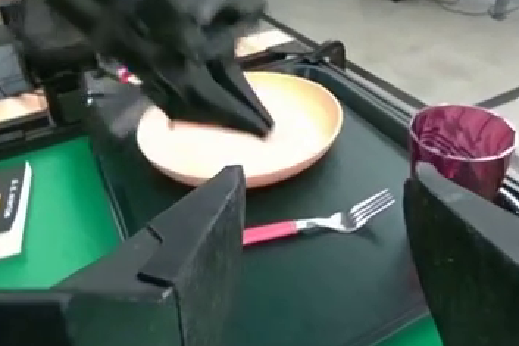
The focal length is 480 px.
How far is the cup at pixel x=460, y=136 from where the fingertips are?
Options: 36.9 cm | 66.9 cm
36.9 cm

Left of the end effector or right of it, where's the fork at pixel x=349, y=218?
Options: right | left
right

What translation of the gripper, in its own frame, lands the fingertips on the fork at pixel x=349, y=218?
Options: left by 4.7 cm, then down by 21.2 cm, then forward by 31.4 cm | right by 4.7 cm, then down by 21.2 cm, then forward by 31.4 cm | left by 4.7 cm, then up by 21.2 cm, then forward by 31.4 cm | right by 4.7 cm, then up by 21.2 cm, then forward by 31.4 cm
right by 4.7 cm, then down by 21.2 cm, then forward by 31.4 cm

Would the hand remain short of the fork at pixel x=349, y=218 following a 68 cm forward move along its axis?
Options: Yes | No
No

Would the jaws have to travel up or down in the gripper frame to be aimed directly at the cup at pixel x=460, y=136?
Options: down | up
down

